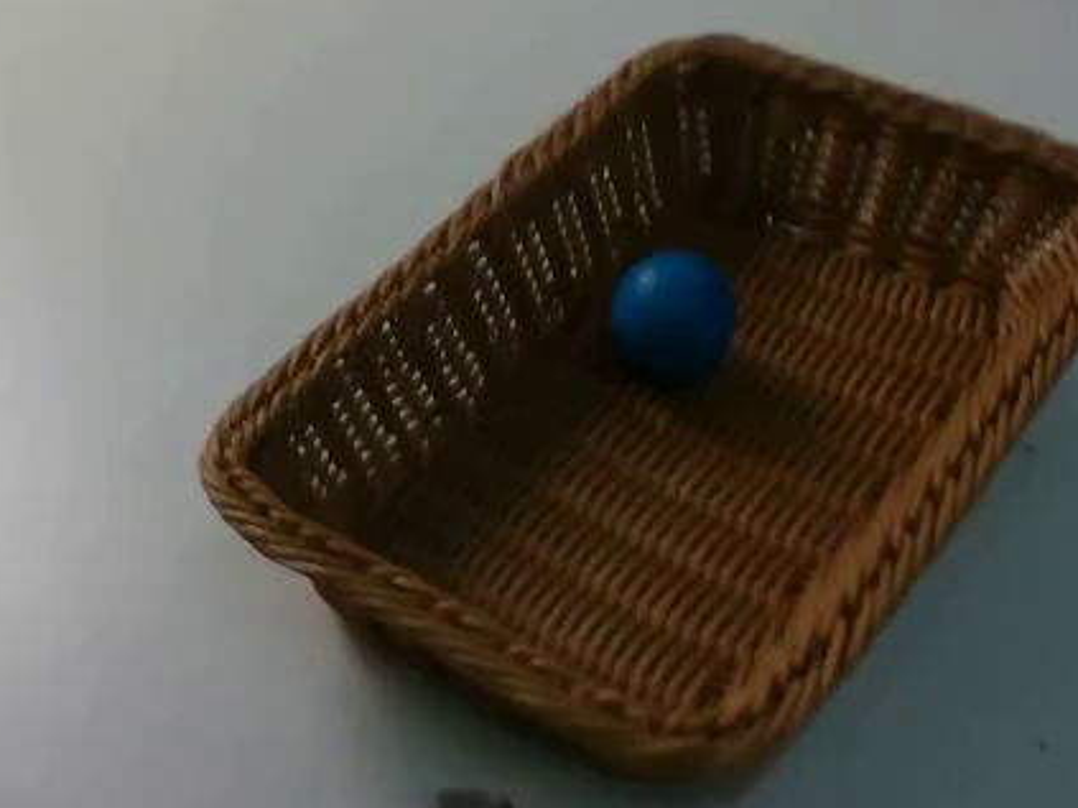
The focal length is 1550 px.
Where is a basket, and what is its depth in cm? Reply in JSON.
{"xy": [653, 569], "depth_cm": 48.9}
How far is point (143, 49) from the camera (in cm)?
74.0
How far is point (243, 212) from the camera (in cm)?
64.8
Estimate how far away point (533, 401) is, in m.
0.545
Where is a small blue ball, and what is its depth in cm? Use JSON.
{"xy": [671, 307], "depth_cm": 51.4}
